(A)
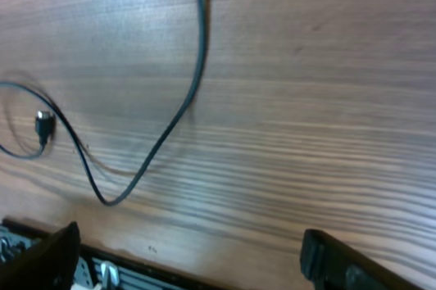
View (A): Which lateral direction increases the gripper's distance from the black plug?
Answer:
right
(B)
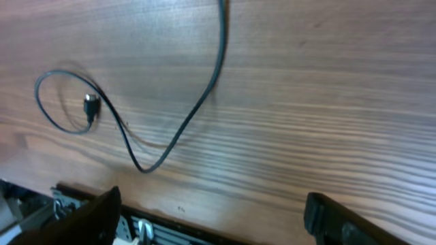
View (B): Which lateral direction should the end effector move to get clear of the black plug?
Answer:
right
